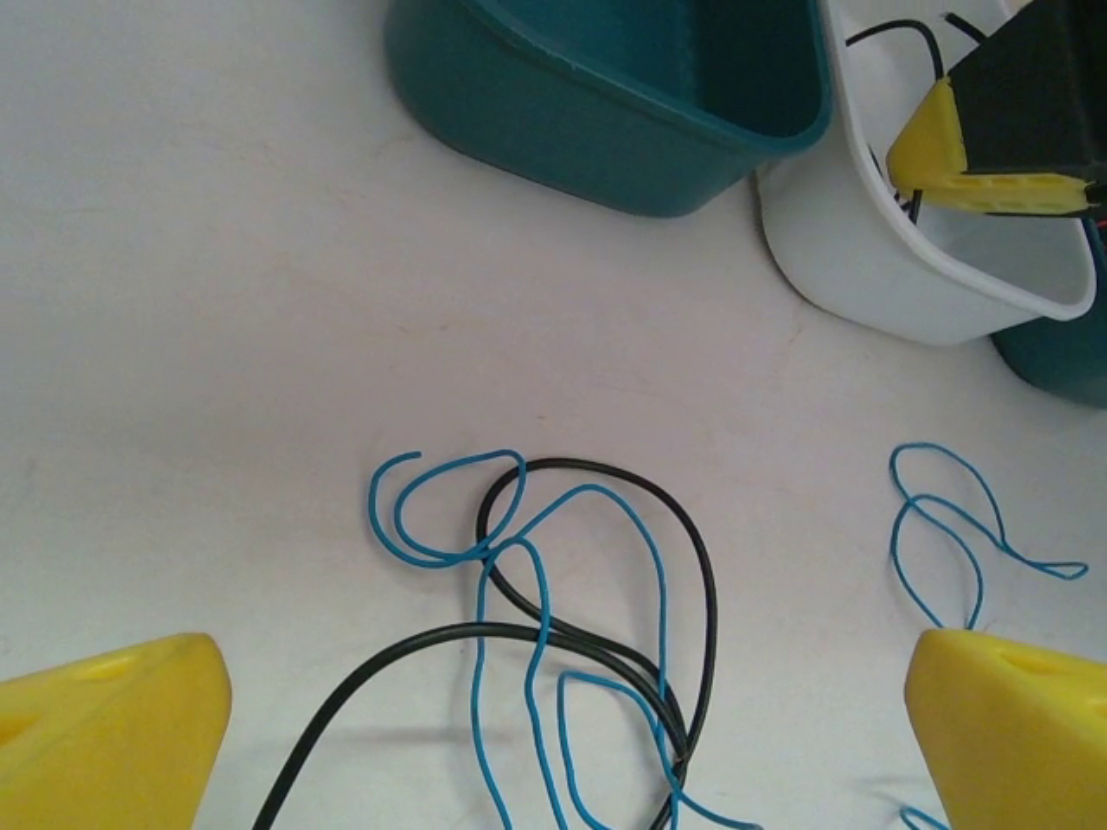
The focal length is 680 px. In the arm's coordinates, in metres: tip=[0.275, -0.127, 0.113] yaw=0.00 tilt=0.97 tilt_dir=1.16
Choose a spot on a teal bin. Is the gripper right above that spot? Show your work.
Teal bin: pixel (1055, 355)
Spot straight below the gripper: (375, 686)
Offset right in the image ≈ 0.329 m
Offset up in the image ≈ 0.161 m
Image right, in the arm's axes = (cos(yaw), sin(yaw)) = (cos(0.00), sin(0.00)) = (1.000, 0.000)
Image up, in the arm's axes = (-sin(yaw), cos(yaw)) = (0.000, 1.000)
Move = offset right × image right + offset up × image up = 0.329 × (1.000, 0.000) + 0.161 × (0.000, 1.000) = (0.329, 0.161) m
Goal = tip + move = (0.275, -0.127) + (0.329, 0.161) = (0.604, 0.034) m
Length of the move = √(0.329² + 0.161²) = 0.366 m
Lined up (within 0.02 m)? 0.366 ≥ 0.02, so no
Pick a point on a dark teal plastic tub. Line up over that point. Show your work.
Dark teal plastic tub: pixel (632, 104)
Spot straight below the gripper: (375, 686)
Offset right in the image ≈ 0.042 m
Offset up in the image ≈ 0.159 m
Image right, in the arm's axes = (cos(yaw), sin(yaw)) = (cos(0.00), sin(0.00)) = (1.000, 0.000)
Image up, in the arm's axes = (-sin(yaw), cos(yaw)) = (0.000, 1.000)
Move = offset right × image right + offset up × image up = 0.042 × (1.000, 0.000) + 0.159 × (0.000, 1.000) = (0.042, 0.159) m
Goal = tip + move = (0.275, -0.127) + (0.042, 0.159) = (0.317, 0.032) m
Length of the move = √(0.042² + 0.159²) = 0.164 m
Lined up to begin with (within 0.02 m)? 0.164 ≥ 0.02, so no
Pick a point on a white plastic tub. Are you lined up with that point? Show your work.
White plastic tub: pixel (959, 277)
Spot straight below the gripper: (375, 686)
Offset right in the image ≈ 0.191 m
Offset up in the image ≈ 0.145 m
Image right, in the arm's axes = (cos(yaw), sin(yaw)) = (cos(0.00), sin(0.00)) = (1.000, 0.000)
Image up, in the arm's axes = (-sin(yaw), cos(yaw)) = (0.000, 1.000)
Move = offset right × image right + offset up × image up = 0.191 × (1.000, 0.000) + 0.145 × (0.000, 1.000) = (0.191, 0.145) m
Goal = tip + move = (0.275, -0.127) + (0.191, 0.145) = (0.466, 0.018) m
Length of the move = √(0.191² + 0.145²) = 0.240 m
Lined up (within 0.02 m)? 0.240 ≥ 0.02, so no
